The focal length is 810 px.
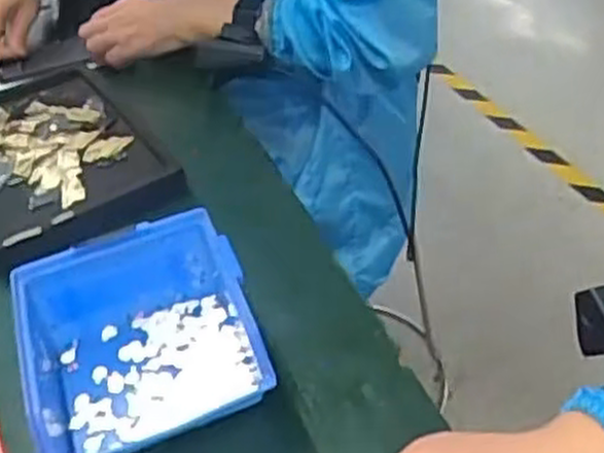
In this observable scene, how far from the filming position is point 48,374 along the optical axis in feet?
1.634

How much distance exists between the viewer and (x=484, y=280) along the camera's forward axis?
1396 millimetres

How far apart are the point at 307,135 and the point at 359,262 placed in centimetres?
15.8

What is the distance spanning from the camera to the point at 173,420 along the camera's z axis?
18.05 inches

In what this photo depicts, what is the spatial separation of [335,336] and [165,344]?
0.343ft

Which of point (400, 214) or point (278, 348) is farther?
point (400, 214)

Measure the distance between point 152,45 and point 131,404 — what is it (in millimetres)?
407

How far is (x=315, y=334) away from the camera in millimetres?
507

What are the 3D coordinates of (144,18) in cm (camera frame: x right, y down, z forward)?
(-15.0, -19.9, 76.4)

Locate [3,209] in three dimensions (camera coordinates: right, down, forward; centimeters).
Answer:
(-22.5, -1.3, 61.4)

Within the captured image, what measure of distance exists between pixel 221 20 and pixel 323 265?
317mm

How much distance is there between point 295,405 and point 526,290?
1013 mm

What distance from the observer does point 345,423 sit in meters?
0.450

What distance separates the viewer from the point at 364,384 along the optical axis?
0.464 metres

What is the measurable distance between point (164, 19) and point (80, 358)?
0.371 m

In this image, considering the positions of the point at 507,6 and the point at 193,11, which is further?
the point at 507,6

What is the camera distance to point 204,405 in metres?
0.460

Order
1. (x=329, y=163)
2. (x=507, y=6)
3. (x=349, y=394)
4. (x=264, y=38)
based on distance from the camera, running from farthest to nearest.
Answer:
(x=507, y=6)
(x=329, y=163)
(x=264, y=38)
(x=349, y=394)

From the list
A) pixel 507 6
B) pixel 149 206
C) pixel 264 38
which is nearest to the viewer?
pixel 149 206

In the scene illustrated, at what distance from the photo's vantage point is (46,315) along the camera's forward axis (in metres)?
0.508

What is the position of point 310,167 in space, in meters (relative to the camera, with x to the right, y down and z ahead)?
(0.009, -0.063, 0.861)

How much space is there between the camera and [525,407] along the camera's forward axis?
1327mm

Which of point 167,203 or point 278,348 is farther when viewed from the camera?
point 167,203
